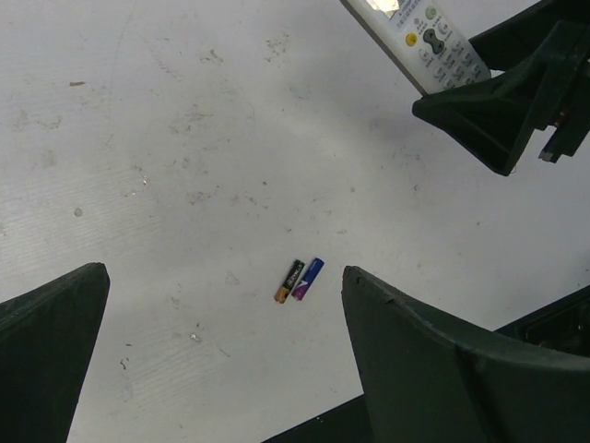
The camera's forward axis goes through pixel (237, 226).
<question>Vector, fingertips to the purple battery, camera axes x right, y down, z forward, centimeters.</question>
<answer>(7.9, 2.0, 22.6)</answer>
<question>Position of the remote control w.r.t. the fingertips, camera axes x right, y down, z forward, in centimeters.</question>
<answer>(13.4, -14.0, 12.1)</answer>
